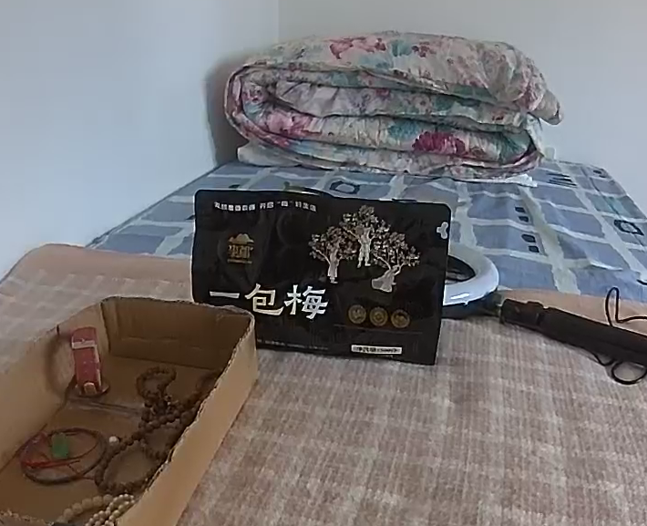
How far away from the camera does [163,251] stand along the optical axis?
820 millimetres

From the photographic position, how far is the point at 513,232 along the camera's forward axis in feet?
3.039

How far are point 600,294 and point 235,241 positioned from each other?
49.4cm

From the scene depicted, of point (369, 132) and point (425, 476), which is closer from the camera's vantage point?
point (425, 476)

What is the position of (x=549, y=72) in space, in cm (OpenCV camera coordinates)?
(66.4, -59.3, 152.1)

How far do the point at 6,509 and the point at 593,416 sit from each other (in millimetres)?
481

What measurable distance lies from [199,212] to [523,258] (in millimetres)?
515

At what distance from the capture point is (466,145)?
1.214 meters

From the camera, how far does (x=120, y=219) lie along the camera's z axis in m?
0.983

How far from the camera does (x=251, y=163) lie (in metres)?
1.331

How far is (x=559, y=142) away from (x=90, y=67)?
1.328 meters

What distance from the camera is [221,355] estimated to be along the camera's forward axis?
0.491 m

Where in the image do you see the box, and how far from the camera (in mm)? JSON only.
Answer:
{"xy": [171, 489], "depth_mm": 310}

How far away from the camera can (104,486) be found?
345mm

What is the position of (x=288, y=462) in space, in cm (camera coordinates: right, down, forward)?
(-2.6, 14.4, 38.8)

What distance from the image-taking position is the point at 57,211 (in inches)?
31.67

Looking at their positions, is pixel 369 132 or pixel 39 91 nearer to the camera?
pixel 39 91

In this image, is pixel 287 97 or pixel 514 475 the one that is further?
pixel 287 97
